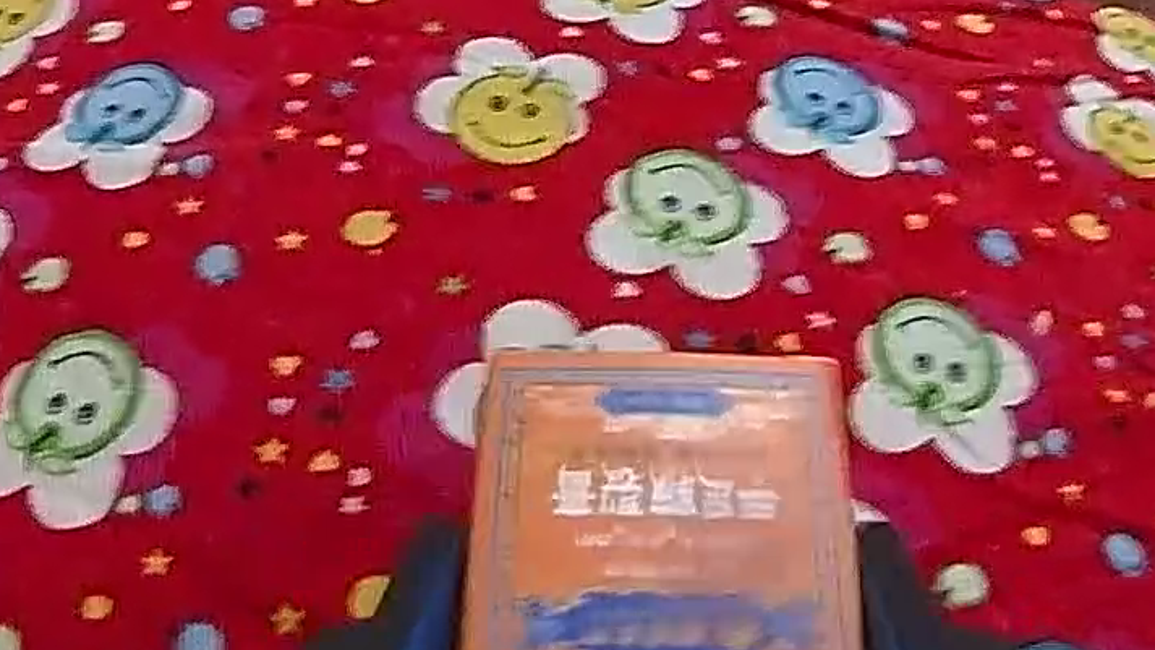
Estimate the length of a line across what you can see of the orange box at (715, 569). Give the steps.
Real size ≈ 4.2 cm
Endpoints: (468, 566), (855, 572)
Size in the image = √((855 - 468)² + (572 - 566)²) = 387 px
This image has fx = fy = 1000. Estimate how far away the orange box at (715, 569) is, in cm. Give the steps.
Depth = focal length × real size / size in the image = 1000 × 4.2 / 387 = 10.9 cm
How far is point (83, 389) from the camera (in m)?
0.154
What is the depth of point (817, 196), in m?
0.211
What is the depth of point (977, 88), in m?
0.247
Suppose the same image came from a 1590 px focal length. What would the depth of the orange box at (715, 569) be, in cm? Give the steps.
Depth = focal length × real size / size in the image = 1590 × 4.2 / 387 = 17.3 cm
